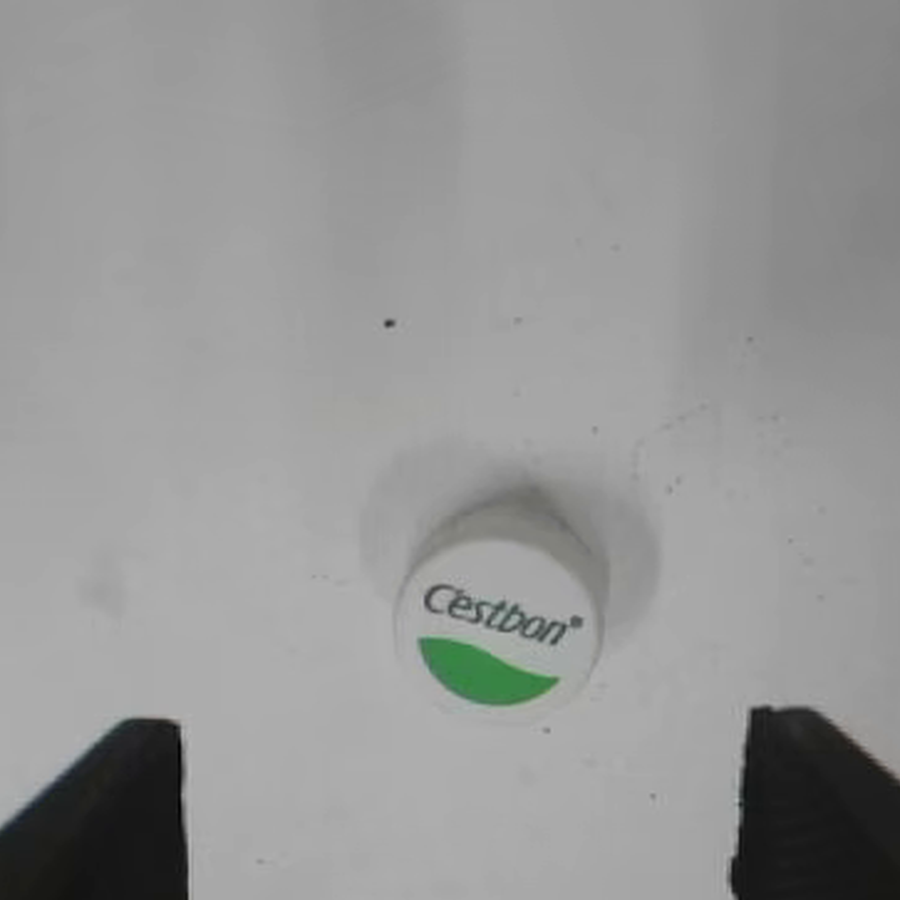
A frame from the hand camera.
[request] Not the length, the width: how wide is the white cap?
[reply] 1.2 in wide.
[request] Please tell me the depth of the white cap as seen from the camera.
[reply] Around 7.2 in.
